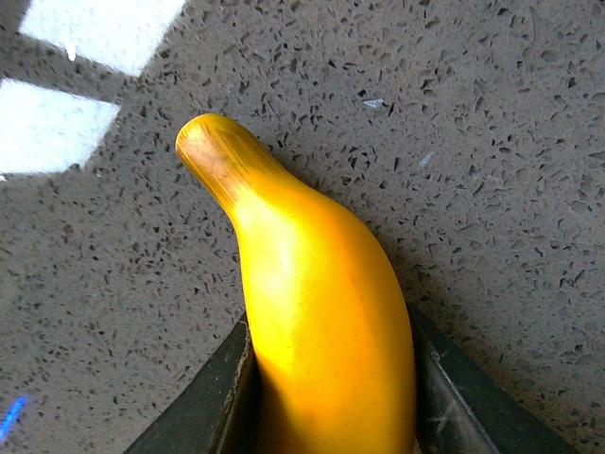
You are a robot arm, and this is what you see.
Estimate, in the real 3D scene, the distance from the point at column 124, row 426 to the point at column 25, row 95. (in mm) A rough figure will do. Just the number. 112
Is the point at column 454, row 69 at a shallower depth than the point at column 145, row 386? Yes.
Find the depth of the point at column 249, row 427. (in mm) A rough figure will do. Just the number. 81
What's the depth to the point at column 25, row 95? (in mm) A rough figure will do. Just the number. 115
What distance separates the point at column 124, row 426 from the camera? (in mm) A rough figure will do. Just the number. 127
